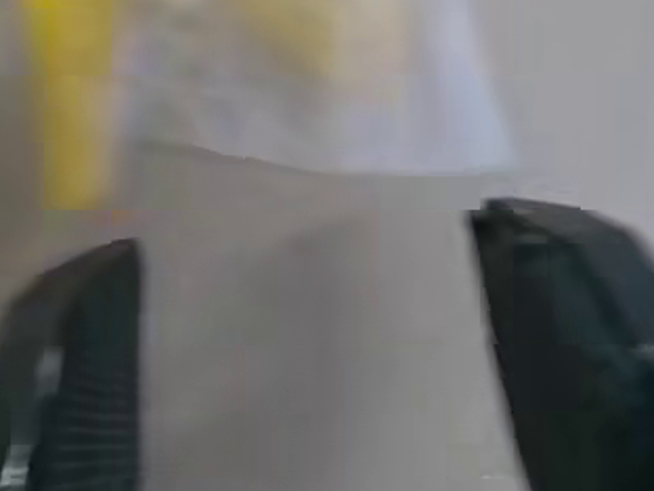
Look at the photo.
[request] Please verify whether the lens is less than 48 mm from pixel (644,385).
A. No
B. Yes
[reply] A. No
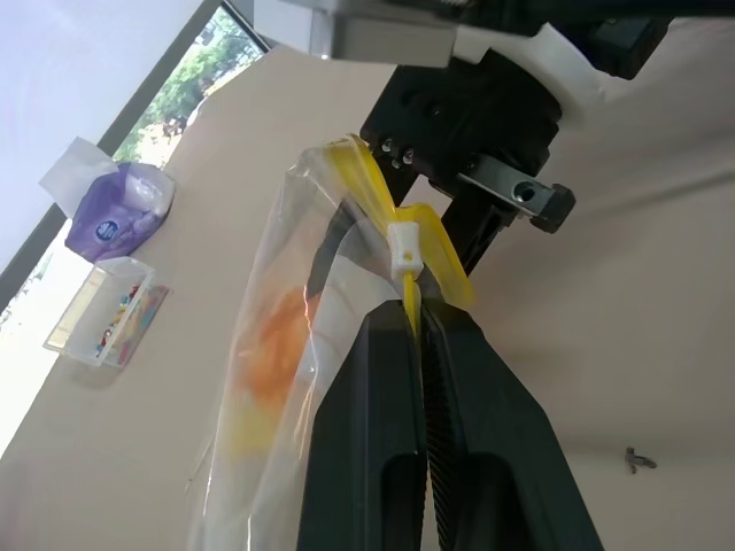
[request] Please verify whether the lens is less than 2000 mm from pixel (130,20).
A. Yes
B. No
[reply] A. Yes
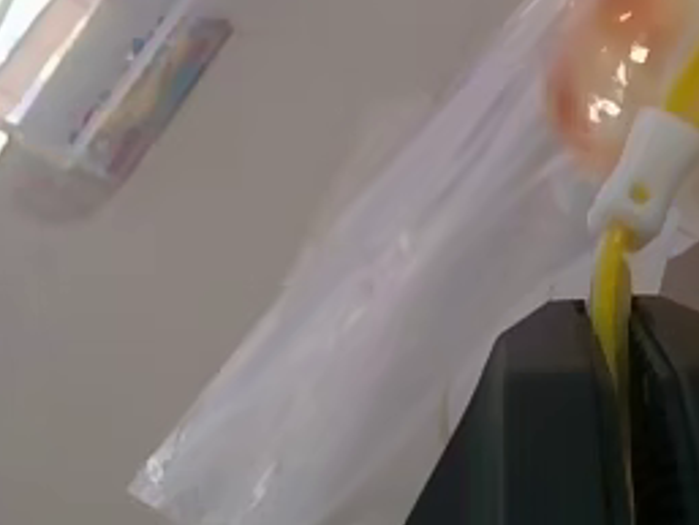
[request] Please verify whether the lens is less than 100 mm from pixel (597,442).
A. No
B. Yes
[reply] B. Yes
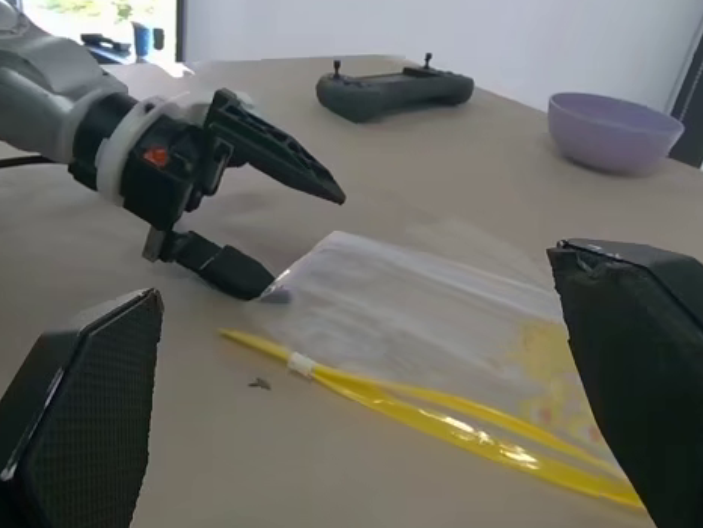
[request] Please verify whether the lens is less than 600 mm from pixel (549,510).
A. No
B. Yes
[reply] B. Yes
